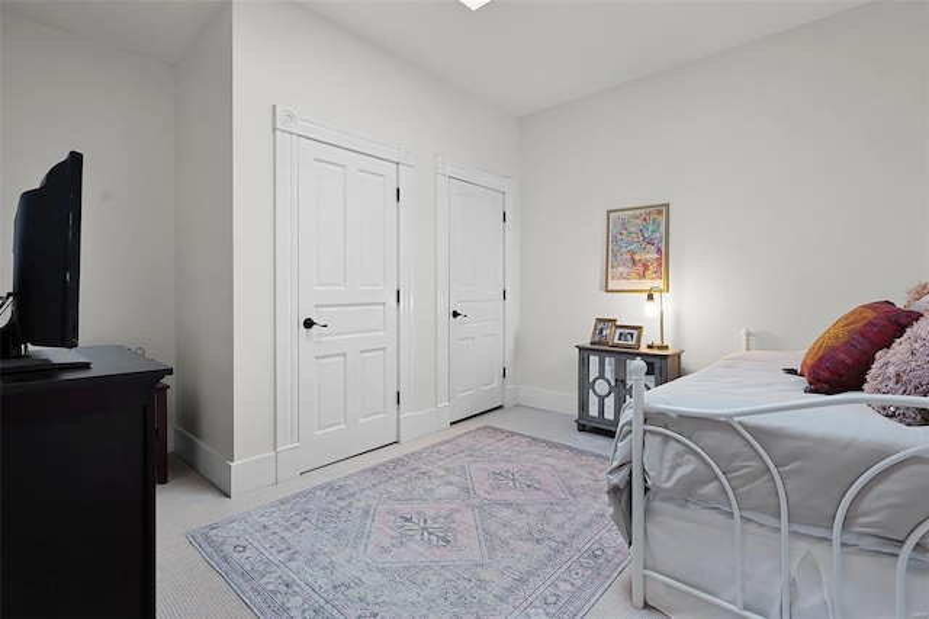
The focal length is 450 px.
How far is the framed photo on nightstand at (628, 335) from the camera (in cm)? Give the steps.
Edge pixels: (611, 336), (642, 336)
True span ≈ 24.2 cm
Span in the image = 642 − 611 = 31 px
Depth = focal length × true span ÷ span in the image = 450 × 24.2 ÷ 31 = 351.3 cm
